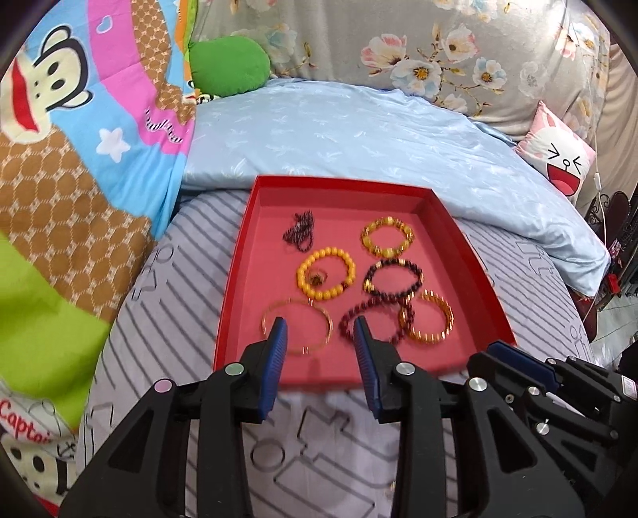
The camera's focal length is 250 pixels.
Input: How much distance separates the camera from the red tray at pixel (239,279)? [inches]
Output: 8.4 inches
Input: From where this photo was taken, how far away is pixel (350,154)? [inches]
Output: 15.1 inches
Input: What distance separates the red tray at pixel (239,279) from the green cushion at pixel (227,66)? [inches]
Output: 32.4 inches
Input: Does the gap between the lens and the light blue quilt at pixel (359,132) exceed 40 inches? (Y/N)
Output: N
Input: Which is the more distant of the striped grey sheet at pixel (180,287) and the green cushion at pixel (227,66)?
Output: the green cushion
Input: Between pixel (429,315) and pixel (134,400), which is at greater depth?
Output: pixel (429,315)
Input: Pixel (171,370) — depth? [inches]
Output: 6.5 inches
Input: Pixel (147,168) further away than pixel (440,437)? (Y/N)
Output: Y
